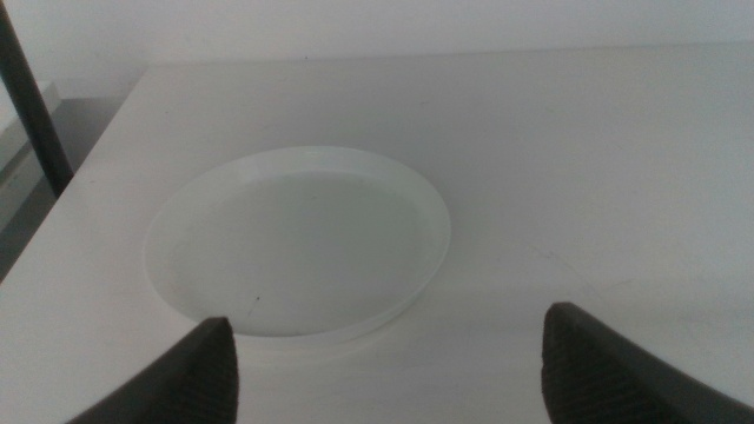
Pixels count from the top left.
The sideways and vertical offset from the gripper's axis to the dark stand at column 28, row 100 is ten inches left and zero inches up.
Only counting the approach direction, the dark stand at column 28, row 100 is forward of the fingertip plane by eleven inches.
